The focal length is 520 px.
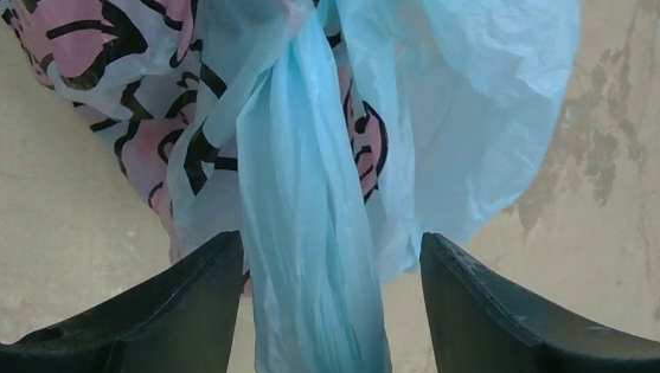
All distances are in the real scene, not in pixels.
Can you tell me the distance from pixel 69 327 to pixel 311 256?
0.052 metres

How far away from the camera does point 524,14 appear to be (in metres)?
0.158

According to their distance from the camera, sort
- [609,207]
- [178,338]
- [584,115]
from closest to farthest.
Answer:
[178,338], [584,115], [609,207]

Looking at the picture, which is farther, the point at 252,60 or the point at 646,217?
the point at 646,217

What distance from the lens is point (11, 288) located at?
23.6 cm

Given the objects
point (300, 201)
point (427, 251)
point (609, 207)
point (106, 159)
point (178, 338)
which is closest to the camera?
point (178, 338)

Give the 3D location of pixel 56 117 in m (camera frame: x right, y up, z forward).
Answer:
(-0.123, 0.031, 0.231)

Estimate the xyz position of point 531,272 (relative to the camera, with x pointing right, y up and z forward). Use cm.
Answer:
(15.4, -6.6, 39.3)

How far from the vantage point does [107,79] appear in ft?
0.497

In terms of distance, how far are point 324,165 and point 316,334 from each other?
1.53 inches

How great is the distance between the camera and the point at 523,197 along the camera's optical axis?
37.4cm

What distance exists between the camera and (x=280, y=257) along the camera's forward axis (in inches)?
4.72

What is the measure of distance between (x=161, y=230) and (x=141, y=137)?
7.9cm

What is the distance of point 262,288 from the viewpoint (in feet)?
0.407

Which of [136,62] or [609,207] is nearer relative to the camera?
[136,62]

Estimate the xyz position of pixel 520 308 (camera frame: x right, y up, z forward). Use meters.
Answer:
(0.033, -0.021, 0.088)

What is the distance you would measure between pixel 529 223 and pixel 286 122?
313 millimetres

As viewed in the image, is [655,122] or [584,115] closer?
[584,115]

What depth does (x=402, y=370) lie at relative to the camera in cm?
35.1

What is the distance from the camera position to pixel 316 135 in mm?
117

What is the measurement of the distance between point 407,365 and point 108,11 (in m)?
0.293

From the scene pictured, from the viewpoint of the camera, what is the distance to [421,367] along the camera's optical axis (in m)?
0.358
